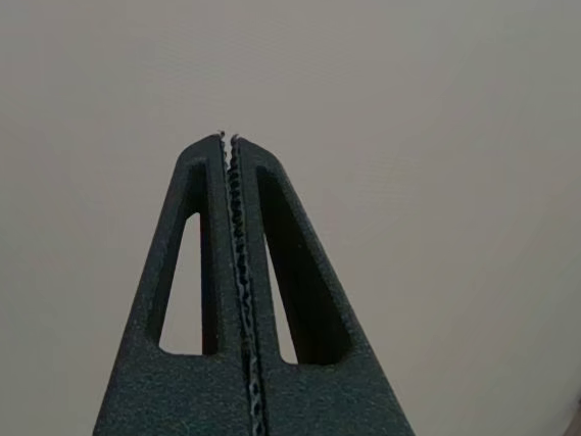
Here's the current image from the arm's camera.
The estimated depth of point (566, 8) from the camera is 19 inches.
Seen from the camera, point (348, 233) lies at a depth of 23 inches.
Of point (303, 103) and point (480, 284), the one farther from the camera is point (480, 284).
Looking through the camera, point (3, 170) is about 21 inches away.
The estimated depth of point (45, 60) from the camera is 18 inches.
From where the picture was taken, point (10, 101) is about 19 inches away.
